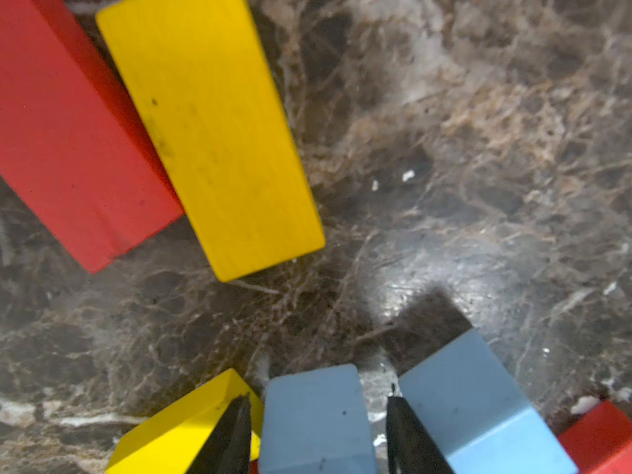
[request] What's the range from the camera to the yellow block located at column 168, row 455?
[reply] 10.1 cm from the camera.
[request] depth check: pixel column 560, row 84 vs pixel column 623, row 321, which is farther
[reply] Pixel column 623, row 321, I'd say.
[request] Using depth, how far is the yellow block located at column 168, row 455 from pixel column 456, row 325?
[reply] It comes to 9.8 cm.
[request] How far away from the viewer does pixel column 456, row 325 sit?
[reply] Its depth is about 10.3 cm.
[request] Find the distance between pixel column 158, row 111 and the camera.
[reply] 6.8 cm.
